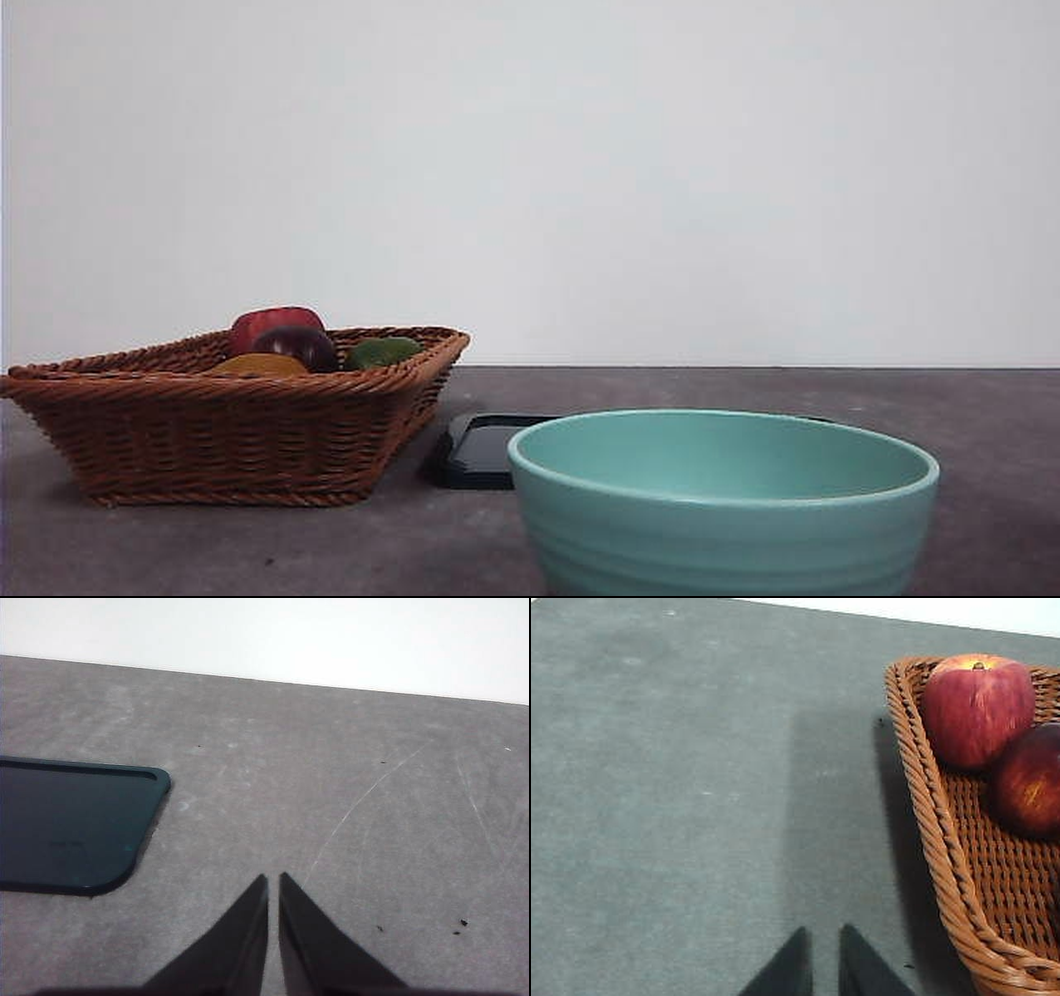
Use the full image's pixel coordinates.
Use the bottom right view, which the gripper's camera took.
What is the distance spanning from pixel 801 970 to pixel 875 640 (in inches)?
22.37

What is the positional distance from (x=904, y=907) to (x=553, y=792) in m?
0.202

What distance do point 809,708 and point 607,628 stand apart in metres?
0.225

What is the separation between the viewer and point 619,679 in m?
0.488

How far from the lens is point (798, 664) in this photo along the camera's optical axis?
1.820ft

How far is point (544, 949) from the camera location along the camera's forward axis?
26.0 cm

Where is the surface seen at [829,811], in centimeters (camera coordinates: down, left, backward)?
(0.8, -2.0, -36.3)

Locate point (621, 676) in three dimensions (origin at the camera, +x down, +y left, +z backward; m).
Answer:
(-0.093, 0.135, -0.490)

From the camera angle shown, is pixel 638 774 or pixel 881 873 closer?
pixel 881 873

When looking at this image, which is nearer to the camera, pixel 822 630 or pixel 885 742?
pixel 885 742

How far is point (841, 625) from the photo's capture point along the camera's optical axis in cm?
66.0

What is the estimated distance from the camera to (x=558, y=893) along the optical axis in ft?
0.945

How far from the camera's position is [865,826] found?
35.4 cm

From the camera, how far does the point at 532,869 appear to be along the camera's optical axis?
0.300 m

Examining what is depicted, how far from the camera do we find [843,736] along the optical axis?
0.446m

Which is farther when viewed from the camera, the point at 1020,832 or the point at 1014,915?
the point at 1020,832

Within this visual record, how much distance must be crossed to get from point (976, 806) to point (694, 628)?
0.357m
